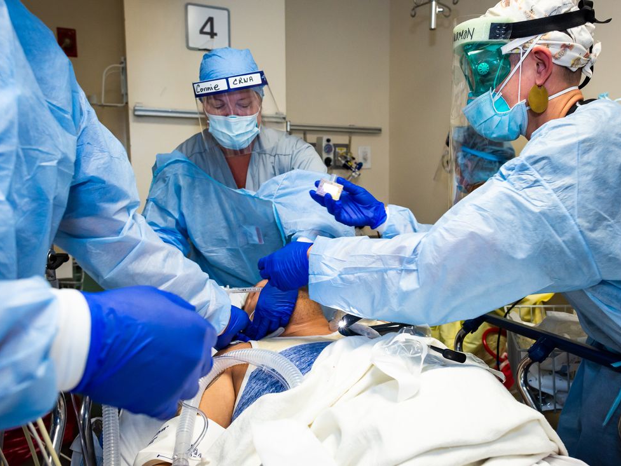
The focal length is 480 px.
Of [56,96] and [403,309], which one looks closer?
[56,96]

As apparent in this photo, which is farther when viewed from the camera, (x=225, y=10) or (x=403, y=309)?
(x=225, y=10)

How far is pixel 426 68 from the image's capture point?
3.06 meters

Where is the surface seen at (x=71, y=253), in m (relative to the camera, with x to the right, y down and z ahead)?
(-0.54, 0.05, 1.10)

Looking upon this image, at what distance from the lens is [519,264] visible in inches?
37.0

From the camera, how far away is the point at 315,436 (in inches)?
34.0

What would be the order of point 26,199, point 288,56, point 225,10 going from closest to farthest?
point 26,199 < point 225,10 < point 288,56

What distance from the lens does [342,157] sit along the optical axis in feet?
10.9

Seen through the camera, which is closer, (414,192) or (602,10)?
(602,10)

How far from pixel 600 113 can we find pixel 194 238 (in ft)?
4.82

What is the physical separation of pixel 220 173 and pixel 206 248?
0.34m

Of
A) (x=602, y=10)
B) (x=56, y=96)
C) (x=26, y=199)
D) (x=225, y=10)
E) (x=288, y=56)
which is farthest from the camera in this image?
(x=288, y=56)

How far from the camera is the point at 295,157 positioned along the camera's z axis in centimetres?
212

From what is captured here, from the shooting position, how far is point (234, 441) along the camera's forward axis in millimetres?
934

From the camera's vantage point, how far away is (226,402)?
1.24 metres

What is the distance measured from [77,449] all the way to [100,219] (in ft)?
1.90

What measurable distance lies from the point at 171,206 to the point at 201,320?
131 cm

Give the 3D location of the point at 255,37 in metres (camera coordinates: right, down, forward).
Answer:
(-0.29, -1.05, 2.58)

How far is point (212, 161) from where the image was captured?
2080mm

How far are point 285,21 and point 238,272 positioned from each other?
1.90 metres

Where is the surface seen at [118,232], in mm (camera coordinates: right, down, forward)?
(-432, -1, 1092)

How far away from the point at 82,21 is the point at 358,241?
2.56 meters

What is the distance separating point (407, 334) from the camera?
109cm
